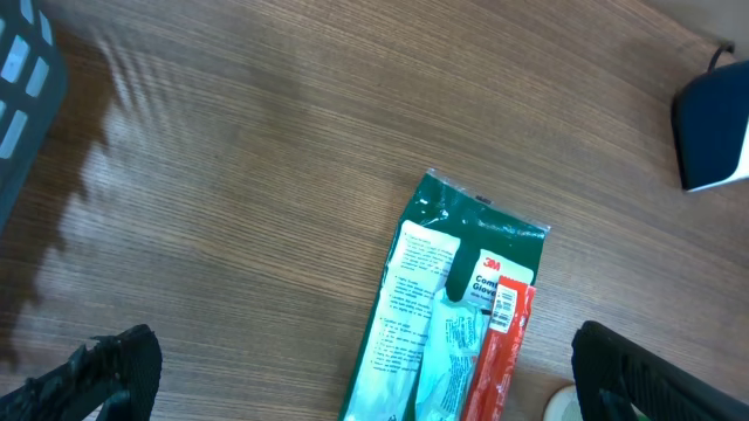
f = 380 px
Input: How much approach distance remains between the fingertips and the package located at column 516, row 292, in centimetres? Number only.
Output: 18.9
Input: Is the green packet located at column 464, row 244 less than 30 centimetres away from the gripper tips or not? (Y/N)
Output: Y
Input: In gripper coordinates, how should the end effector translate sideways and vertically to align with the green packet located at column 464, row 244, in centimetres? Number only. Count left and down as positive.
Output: [-7.3, 9.1]
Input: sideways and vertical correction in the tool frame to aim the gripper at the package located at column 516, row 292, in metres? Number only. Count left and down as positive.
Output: [-0.120, 0.132]
